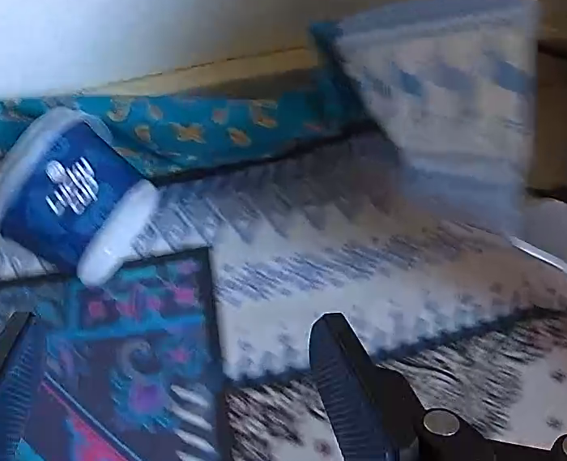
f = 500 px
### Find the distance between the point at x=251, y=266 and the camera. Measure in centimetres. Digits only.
24.0

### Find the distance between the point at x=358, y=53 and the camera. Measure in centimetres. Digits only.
19.1

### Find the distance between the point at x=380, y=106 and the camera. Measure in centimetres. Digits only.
19.2

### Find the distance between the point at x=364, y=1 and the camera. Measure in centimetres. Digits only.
21.4

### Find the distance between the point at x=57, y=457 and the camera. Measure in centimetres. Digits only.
19.6

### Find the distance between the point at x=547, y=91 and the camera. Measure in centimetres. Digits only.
25.6

